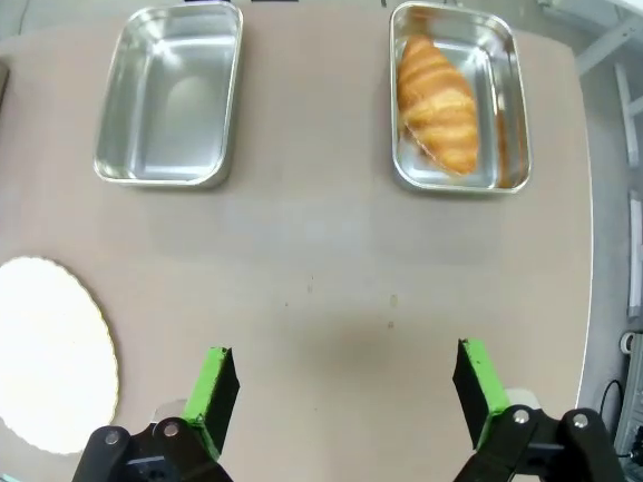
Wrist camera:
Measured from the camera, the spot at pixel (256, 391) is 358 millimeters away.
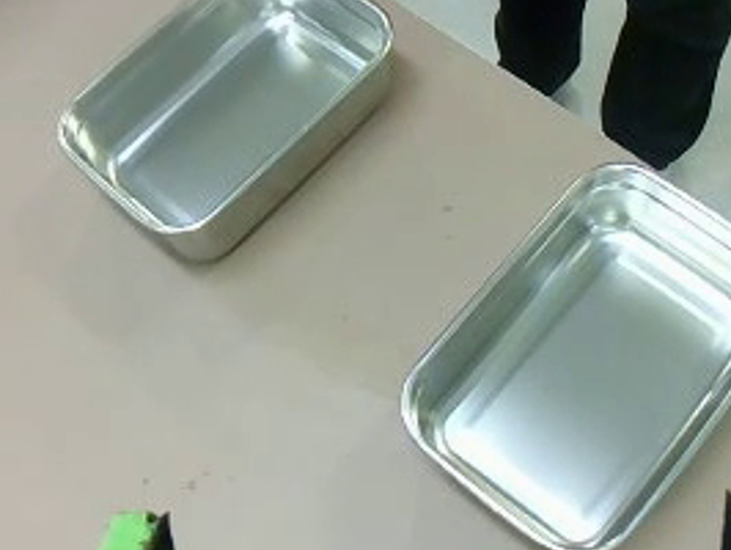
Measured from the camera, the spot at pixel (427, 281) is 545 millimeters away.
